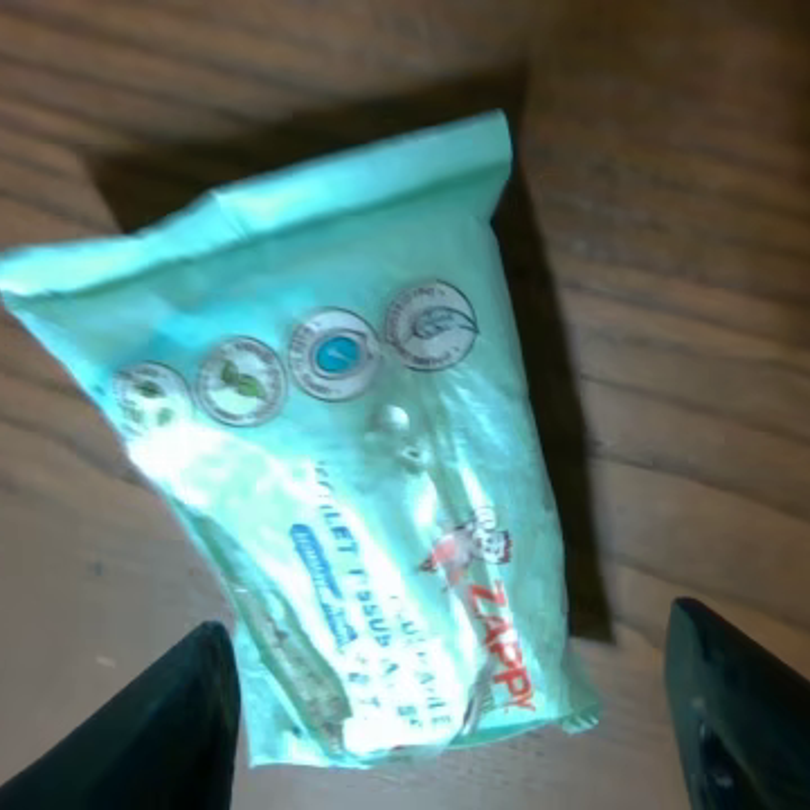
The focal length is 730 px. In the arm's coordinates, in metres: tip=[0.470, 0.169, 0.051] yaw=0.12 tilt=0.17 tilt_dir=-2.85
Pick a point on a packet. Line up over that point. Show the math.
Packet: at (280, 334)
Spot straight below the gripper: (462, 520)
Offset right in the image ≈ -0.029 m
Offset up in the image ≈ 0.033 m
Image right, in the arm's axes = (cos(yaw), sin(yaw)) = (cos(0.12), sin(0.12)) = (0.993, 0.120)
Image up, in the arm's axes = (-sin(yaw), cos(yaw)) = (-0.120, 0.993)
Move = offset right * image right + offset up * image up = -0.029 * (0.993, 0.120) + 0.033 * (-0.120, 0.993) = (-0.033, 0.029) m
Target = tip + move = (0.470, 0.169) + (-0.033, 0.029) = (0.437, 0.198) m
Distance to move = sqrt((-0.033)^2 + 0.029^2) = 0.044 m
Lined up already (within 0.02 m)? 0.044 >= 0.02, so no
